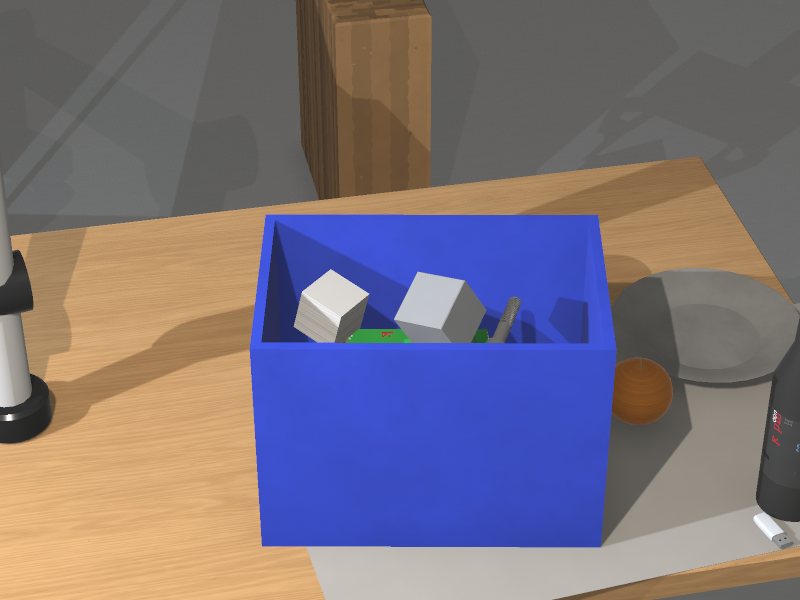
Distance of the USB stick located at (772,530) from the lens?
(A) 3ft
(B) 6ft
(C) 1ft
B

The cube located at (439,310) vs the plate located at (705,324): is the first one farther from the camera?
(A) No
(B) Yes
A

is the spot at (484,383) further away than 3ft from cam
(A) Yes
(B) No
A

